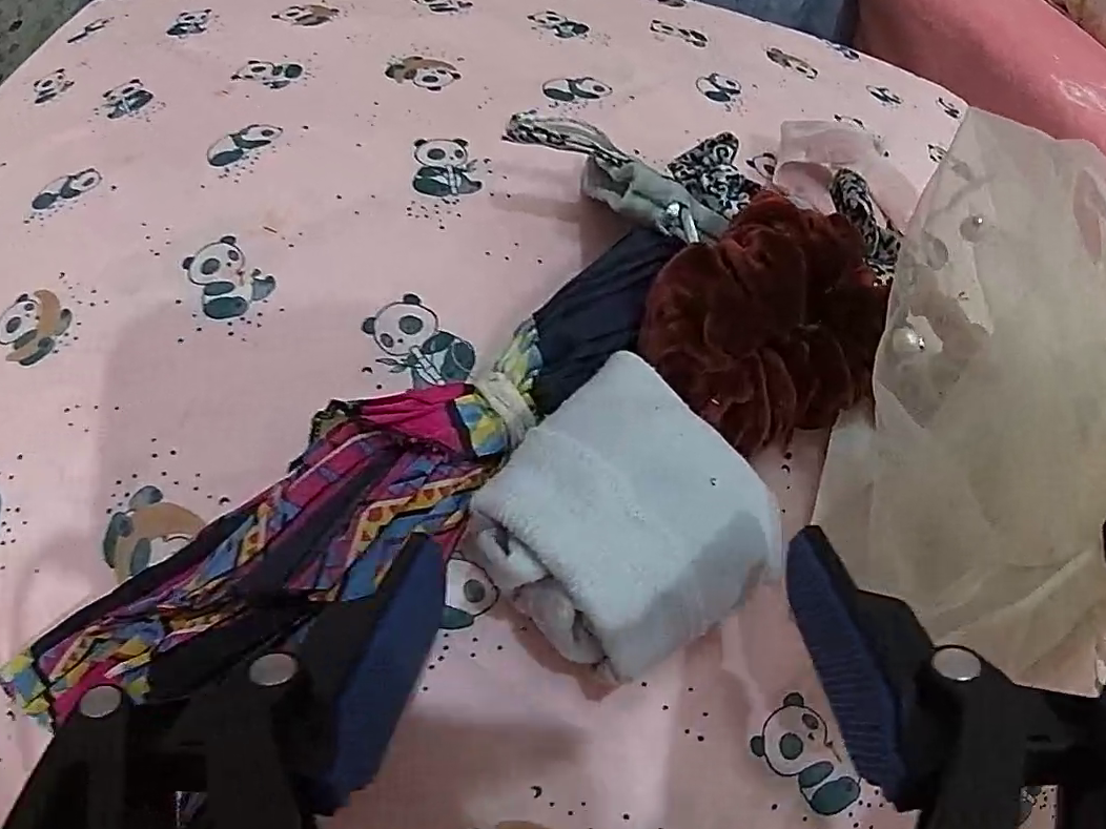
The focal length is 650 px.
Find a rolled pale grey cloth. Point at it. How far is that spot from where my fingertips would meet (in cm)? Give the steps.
Where the fingertips would meet: at (611, 536), depth ≈ 13.1 cm
Rolled pale grey cloth: at (628, 516), depth ≈ 12.5 cm
Ahead = object depth - fingertip depth = 12.5 - 13.1 = -0.6 cm
Right of the fingertips ≈ 0.3 cm
Down from the fingertips ≈ -0.5 cm
Distance = √(ahead² + right² + down²) = √((-0.6)² + 0.3² + (-0.5)²) = 0.8 cm
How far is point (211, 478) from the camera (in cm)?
14.2
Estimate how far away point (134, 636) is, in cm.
10.3
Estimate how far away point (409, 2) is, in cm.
31.1
